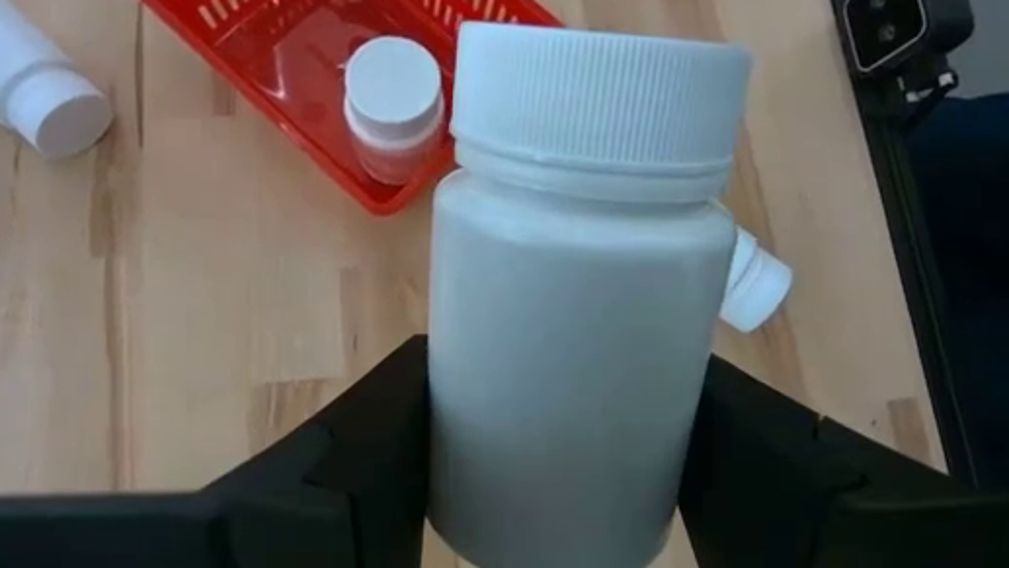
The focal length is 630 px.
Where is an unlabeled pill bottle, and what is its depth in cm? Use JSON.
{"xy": [580, 289], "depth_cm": 6.8}
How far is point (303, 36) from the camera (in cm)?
31.1
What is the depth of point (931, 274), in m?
0.31
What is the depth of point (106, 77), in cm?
30.0
